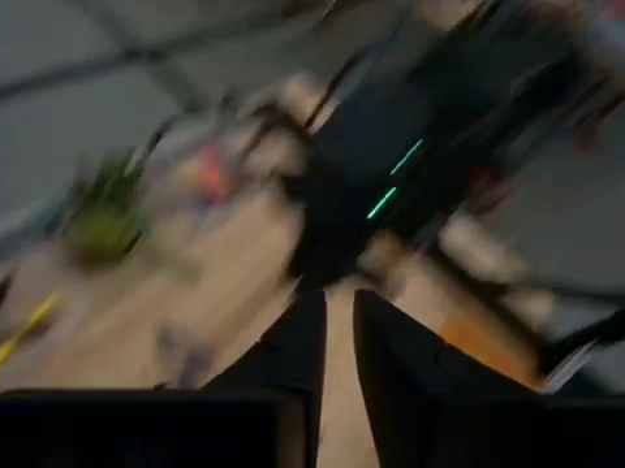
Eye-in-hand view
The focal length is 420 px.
Between point x=413, y=311 and point x=156, y=81, the one closer to the camera is point x=413, y=311.
Between point x=175, y=92 and point x=20, y=176, the one closer to the camera is point x=20, y=176.
Between point x=162, y=278 and point x=83, y=26, the one closer to the camera is point x=162, y=278.
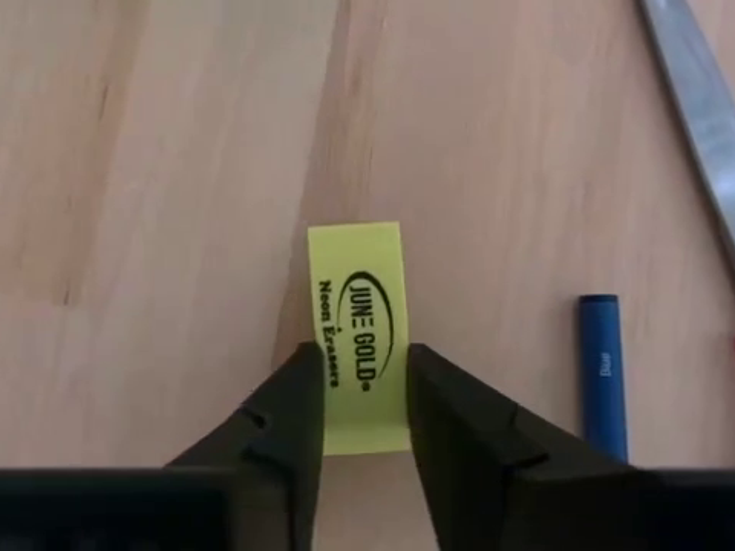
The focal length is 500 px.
Between point x=565, y=397 and point x=143, y=499, the one closer to the camera is point x=143, y=499.
